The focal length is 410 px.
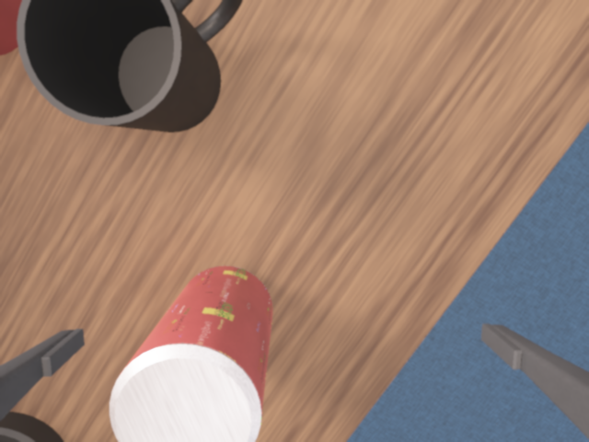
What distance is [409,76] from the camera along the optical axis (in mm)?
265

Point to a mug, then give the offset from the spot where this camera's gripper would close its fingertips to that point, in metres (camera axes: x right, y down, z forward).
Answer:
(123, 60), offset (-0.106, -0.133, 0.146)

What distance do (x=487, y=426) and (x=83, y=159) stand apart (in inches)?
54.42

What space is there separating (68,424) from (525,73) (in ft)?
1.349

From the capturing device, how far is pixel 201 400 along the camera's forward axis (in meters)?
0.171

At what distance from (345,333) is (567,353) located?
4.001 feet

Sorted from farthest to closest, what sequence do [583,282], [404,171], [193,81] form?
1. [583,282]
2. [404,171]
3. [193,81]

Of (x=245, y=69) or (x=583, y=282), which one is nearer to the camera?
(x=245, y=69)

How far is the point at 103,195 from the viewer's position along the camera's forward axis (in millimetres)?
277

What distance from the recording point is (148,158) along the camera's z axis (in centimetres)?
27.3

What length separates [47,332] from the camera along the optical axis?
295mm

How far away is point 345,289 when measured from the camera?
0.291 m

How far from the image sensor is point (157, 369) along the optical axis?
0.168 meters

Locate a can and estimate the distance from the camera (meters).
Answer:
[200, 366], 0.168 meters

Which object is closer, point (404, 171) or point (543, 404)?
point (404, 171)

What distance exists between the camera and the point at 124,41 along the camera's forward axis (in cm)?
25.0

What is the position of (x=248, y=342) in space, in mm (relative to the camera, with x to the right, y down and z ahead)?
(-22, 59, 197)

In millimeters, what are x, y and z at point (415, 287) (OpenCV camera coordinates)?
(87, 48, 291)

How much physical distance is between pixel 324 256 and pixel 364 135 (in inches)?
3.44
